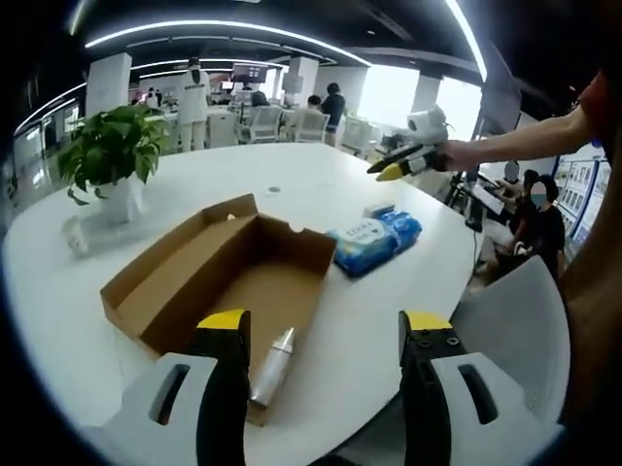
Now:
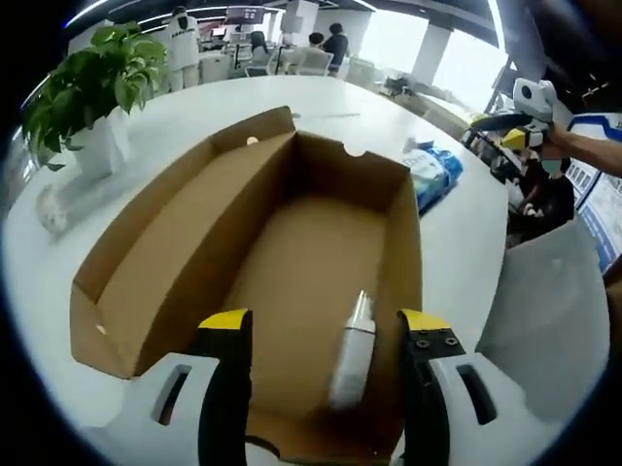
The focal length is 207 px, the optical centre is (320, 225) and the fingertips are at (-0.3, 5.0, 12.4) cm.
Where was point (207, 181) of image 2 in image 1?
[197, 244]
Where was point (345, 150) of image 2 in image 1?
[290, 228]
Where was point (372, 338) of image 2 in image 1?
[288, 357]
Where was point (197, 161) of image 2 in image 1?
[193, 228]
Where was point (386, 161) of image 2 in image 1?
[317, 235]
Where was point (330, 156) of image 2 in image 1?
[280, 232]
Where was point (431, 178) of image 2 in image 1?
[368, 243]
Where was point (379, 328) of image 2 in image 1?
[294, 352]
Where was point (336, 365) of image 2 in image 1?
[263, 371]
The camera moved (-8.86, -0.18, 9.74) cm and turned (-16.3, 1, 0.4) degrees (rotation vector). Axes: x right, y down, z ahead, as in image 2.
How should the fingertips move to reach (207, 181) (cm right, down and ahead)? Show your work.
In image 1: (197, 244)
Lens distortion: too large to triangulate
Depth by eye ≈ 20.6 cm
Right of the camera ≈ -12.8 cm
Down from the camera ≈ -5.1 cm
Offset = (right, down, depth) − fingertips = (-12.8, -5.1, 20.6) − (-0.3, 5.0, 12.4) = (-12.5, -10.1, 8.2) cm
Would the fingertips close on that exact spot? no
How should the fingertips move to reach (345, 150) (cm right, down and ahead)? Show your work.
In image 1: (290, 228)
Lens distortion: small
Corrected for the turn = (290, 228) rotated by (16.3, -1, -0.4) degrees = (285, 168)
Parallax in x = 285 − 345 = -60 px
Pixels from centre = 285 − 320 = -35 px
Depth = (focal length × move right − pixels from centre × move ahead) ÷ parallax = (207 × (-8.86) − (-35) × 9.74) ÷ (-60) = (-1834.02 − (-340.9)) ÷ (-60) = -1493.12 ÷ (-60) = 24.9 cm
Right of the camera ≈ 3.2 cm
Down from the camera ≈ -9.5 cm
Offset = (right, down, depth) − fingertips = (3.2, -9.5, 24.9) − (-0.3, 5.0, 12.4) = (3.5, -14.5, 12.5) cm
Would the fingertips close on that exact spot? no
